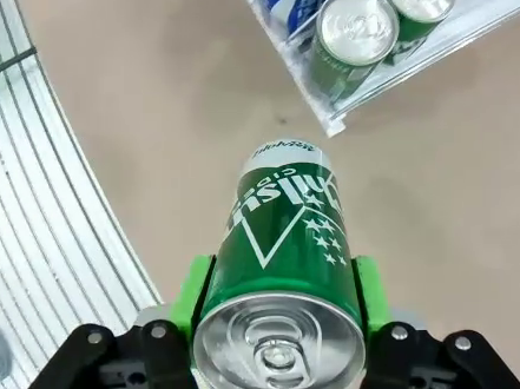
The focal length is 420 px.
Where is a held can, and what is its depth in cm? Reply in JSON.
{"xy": [282, 257], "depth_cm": 11.2}
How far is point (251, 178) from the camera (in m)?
0.169
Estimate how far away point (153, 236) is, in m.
0.391
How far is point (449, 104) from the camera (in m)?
0.395
